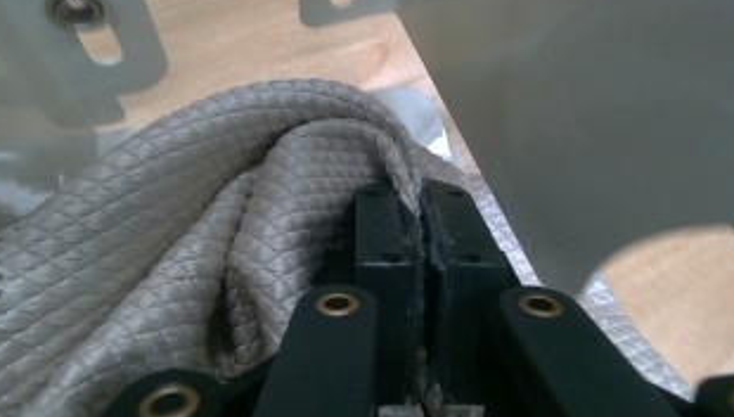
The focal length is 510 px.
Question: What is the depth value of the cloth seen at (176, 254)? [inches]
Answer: Roughly 3.5 inches.

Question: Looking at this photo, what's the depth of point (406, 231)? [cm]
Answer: Looks like 9.4 centimeters.

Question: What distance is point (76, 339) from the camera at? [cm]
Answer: 8.6 centimeters, roughly.

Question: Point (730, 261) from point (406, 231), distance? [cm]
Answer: That's roughly 9.0 centimeters.

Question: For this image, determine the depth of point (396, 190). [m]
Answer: It's 0.100 meters away.

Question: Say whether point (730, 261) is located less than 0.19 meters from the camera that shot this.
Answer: Yes.

